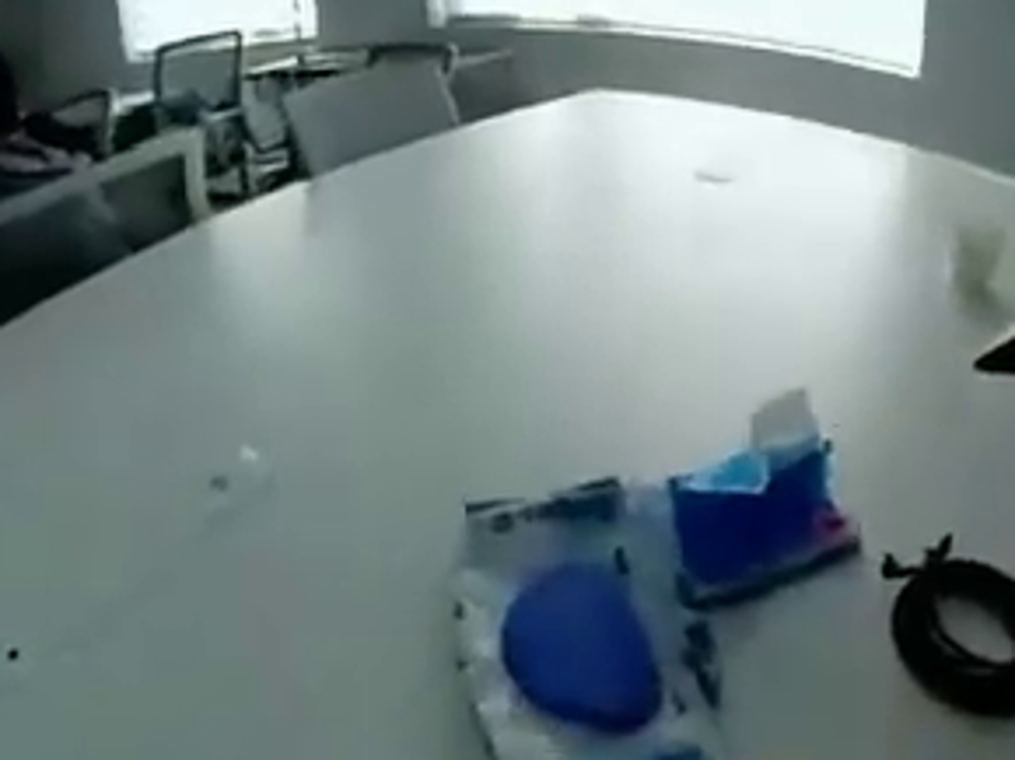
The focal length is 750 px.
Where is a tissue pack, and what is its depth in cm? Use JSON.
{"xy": [757, 513], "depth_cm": 42.8}
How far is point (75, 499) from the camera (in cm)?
52.6
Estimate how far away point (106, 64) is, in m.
3.634
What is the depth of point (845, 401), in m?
0.560
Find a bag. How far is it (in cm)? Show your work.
Pixel: (509, 639)
Opposite edges: (465, 675), (710, 637)
Size in pixels = sqrt((710 - 465)^2 + (675 - 637)^2) = 248 px
Actual size ≈ 13.2 cm
Distance = focal length * actual size / size in pixels = 750 * 13.2 / 248 = 39.9 cm
